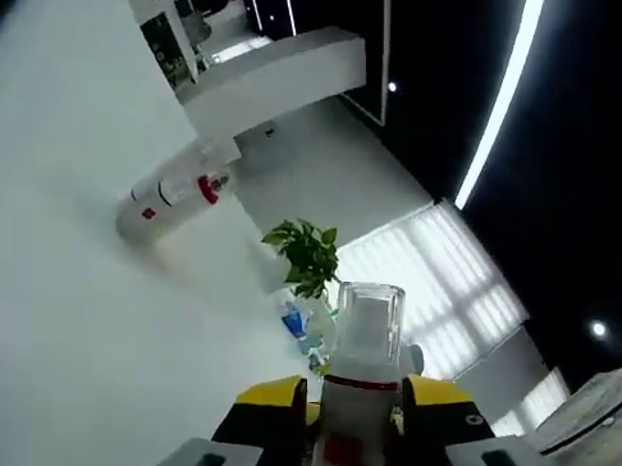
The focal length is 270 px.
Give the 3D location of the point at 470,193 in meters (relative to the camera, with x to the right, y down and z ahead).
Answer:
(1.472, -0.395, 2.199)

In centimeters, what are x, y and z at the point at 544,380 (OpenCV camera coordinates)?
(243.0, 155.4, 172.4)

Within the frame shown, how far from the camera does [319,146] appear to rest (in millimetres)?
3408

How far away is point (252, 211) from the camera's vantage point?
10.090 feet

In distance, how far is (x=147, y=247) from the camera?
34.5 cm

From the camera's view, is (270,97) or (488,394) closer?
(488,394)

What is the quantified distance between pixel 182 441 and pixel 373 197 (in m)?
2.98

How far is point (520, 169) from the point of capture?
186.9 cm

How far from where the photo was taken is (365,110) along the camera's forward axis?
3478mm

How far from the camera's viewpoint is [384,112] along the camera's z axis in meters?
3.10

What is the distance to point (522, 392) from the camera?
174.6cm

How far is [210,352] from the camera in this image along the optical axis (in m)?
0.36

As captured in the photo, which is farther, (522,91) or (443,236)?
(443,236)

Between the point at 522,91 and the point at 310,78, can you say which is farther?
the point at 310,78

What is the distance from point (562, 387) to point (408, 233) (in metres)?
2.64

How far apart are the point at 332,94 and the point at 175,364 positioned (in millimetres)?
3187

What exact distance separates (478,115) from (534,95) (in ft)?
2.41
